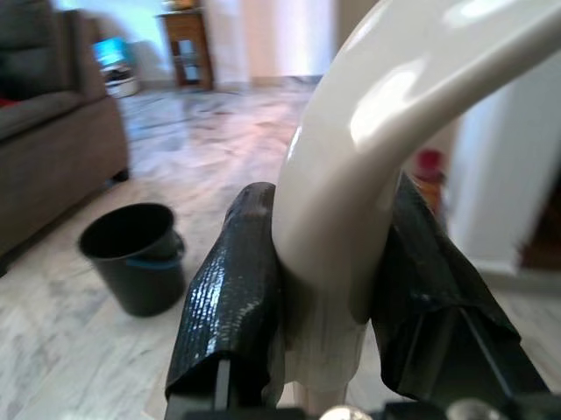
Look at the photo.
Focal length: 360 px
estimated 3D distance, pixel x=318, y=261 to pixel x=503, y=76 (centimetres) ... 5
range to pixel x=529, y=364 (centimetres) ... 8
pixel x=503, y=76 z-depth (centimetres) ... 6
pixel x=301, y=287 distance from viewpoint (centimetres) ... 7
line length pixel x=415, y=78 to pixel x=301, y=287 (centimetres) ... 5
